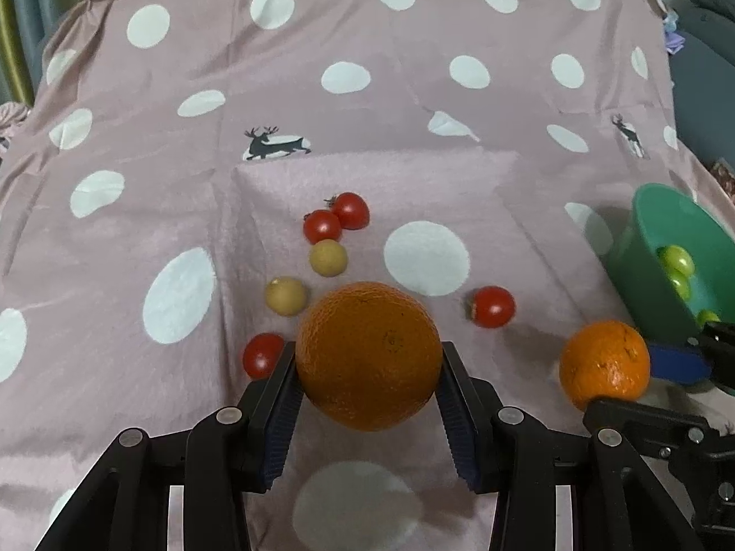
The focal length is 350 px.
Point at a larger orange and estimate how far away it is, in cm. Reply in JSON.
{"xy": [368, 347], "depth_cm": 8.9}
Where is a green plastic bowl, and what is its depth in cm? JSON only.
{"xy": [664, 218], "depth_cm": 26.1}
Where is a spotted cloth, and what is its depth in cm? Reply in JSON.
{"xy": [496, 114], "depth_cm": 42.3}
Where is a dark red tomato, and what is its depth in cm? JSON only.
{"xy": [262, 352], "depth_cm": 18.3}
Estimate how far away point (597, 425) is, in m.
0.101
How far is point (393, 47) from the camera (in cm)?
44.9
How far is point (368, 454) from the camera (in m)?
0.172
